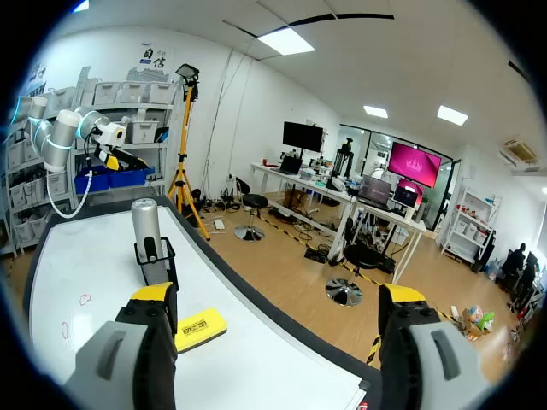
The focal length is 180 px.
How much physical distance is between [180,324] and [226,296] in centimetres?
12.9

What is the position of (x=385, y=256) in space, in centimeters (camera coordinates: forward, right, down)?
(206.6, 146.1, 64.4)

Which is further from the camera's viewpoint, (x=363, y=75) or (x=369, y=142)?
(x=369, y=142)

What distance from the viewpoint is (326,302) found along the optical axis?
1.32m

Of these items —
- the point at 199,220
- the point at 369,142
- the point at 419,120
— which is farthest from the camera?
the point at 369,142

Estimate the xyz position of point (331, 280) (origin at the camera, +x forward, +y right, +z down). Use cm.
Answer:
(160.4, 51.8, 69.6)

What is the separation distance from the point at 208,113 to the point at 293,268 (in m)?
2.42

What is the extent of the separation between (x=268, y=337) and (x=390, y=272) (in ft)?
7.08

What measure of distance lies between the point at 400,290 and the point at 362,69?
129.23 inches

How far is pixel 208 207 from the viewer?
2637mm

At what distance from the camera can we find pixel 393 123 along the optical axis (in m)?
3.93

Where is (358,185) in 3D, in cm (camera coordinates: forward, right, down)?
(195.9, 94.8, -27.5)

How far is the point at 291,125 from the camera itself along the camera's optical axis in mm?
2402

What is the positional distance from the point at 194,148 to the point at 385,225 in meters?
3.48

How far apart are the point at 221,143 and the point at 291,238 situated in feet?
6.03

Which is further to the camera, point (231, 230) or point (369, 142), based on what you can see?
point (369, 142)

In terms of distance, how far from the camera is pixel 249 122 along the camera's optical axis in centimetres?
291.1

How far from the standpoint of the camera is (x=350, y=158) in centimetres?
397.0

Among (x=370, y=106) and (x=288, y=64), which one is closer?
(x=288, y=64)

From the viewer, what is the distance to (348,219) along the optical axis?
133.3 centimetres

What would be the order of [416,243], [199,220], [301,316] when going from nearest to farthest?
[301,316]
[416,243]
[199,220]

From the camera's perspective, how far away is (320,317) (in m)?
1.17

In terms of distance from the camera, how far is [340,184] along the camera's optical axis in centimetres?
179.4
